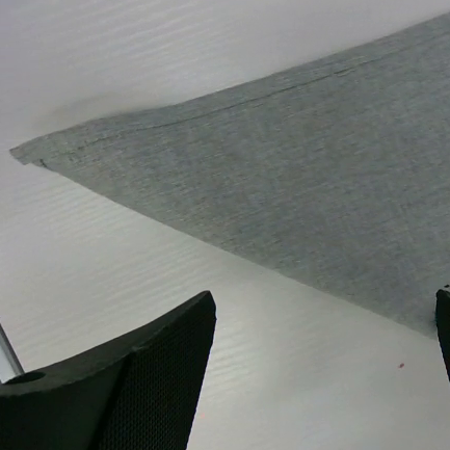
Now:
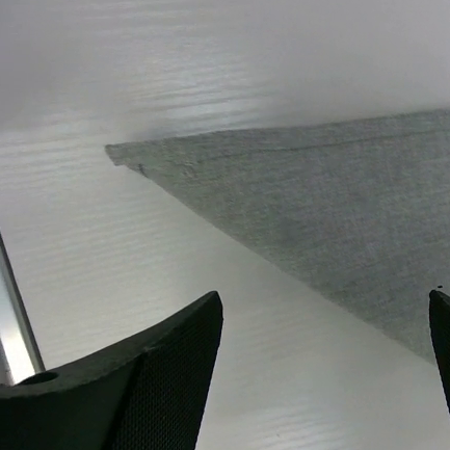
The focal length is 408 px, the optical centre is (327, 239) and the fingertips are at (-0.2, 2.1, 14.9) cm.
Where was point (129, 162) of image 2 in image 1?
[31, 159]
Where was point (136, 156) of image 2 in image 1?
[32, 152]
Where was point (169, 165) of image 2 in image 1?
[57, 155]
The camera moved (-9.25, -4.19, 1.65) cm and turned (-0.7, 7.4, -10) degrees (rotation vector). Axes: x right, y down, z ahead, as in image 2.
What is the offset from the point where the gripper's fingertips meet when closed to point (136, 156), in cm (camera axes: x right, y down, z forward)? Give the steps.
Match in image 1: (32, 152)
Lens distortion: small
With the camera's turn undone = (32, 152) rotated by (0.7, -7.4, 10) degrees = (-35, 76)
Parallax in x = -35 - 136 = -171 px
Pixels from centre = -35 - 327 = -362 px
Depth = (focal length * move right - pixels from centre * move ahead) / parallax = (408 * (-9.25) - (-362) * 1.65) / (-171) = (-3774 - (-597.3)) / (-171) = -3176.7 / (-171) = 18.6 cm
Right of the camera = (x - centre x) * depth / focal length = (136 - 327) * 18.6 / 408 = -8.7 cm
Down from the camera = (y - centre y) * depth / focal length = (156 - 239) * 18.6 / 408 = -3.8 cm
From the fingertips = (right, down, depth) - fingertips = (-8.7, -3.8, 18.6) - (-0.2, 2.1, 14.9) = (-8.5, -5.9, 3.7) cm
Between the fingers? no
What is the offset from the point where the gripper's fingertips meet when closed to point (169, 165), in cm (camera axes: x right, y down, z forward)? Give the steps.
Match in image 1: (57, 155)
Lens distortion: small
With the camera's turn undone = (57, 155) rotated by (0.7, -7.4, 10) degrees = (-5, 86)
Parallax in x = -5 - 169 = -174 px
Pixels from centre = -5 - 327 = -332 px
Depth = (focal length * move right - pixels from centre * move ahead) / parallax = (408 * (-9.25) - (-332) * 1.65) / (-174) = (-3774 - (-547.8)) / (-174) = -3226.2 / (-174) = 18.5 cm
Right of the camera = (x - centre x) * depth / focal length = (169 - 327) * 18.5 / 408 = -7.2 cm
Down from the camera = (y - centre y) * depth / focal length = (165 - 239) * 18.5 / 408 = -3.4 cm
From the fingertips = (right, down, depth) - fingertips = (-7.2, -3.4, 18.5) - (-0.2, 2.1, 14.9) = (-7.0, -5.5, 3.6) cm
Between the fingers? no
